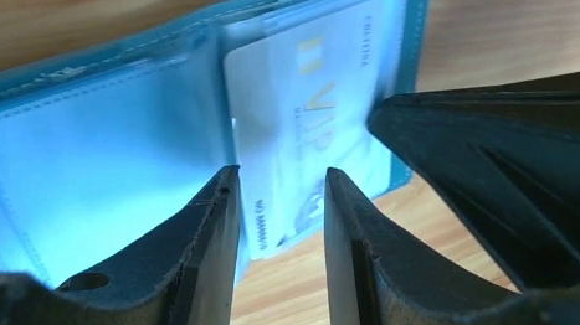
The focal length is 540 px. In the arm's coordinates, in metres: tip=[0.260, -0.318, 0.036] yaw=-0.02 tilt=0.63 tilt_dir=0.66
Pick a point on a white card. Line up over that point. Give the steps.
White card: pixel (308, 80)
Where the gripper would land: (249, 145)
Offset right in the image ≈ 0.019 m
Offset up in the image ≈ 0.018 m
Image right, in the arm's axes = (cos(yaw), sin(yaw)) = (cos(-0.02), sin(-0.02)) = (1.000, -0.020)
Image up, in the arm's axes = (-sin(yaw), cos(yaw)) = (0.020, 1.000)
Move = offset right · image right + offset up · image up = 0.019 · (1.000, -0.020) + 0.018 · (0.020, 1.000) = (0.019, 0.018) m
New position = tip + move = (0.260, -0.318) + (0.019, 0.018) = (0.279, -0.300) m
Length of the move = √(0.019² + 0.018²) = 0.026 m
Lined up before the move (within 0.02 m)? 0.026 ≥ 0.02, so no
